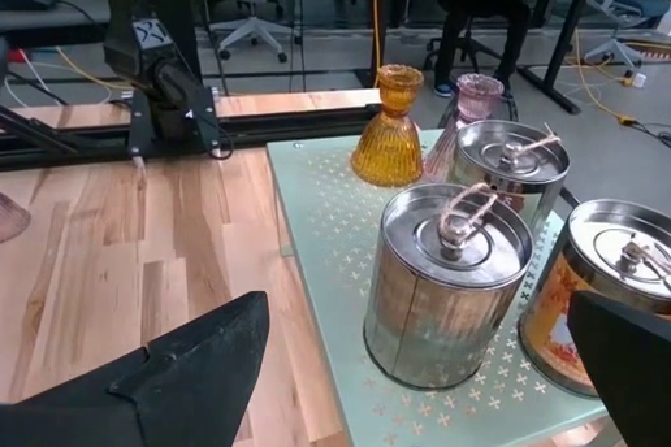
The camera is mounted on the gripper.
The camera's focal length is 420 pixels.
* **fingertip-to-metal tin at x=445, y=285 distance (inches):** 3
